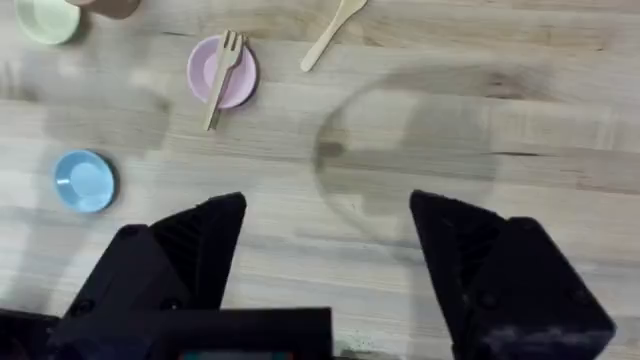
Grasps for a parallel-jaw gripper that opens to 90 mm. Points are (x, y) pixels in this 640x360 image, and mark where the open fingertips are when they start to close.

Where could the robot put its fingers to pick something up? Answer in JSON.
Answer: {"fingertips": [[206, 35], [239, 111]]}

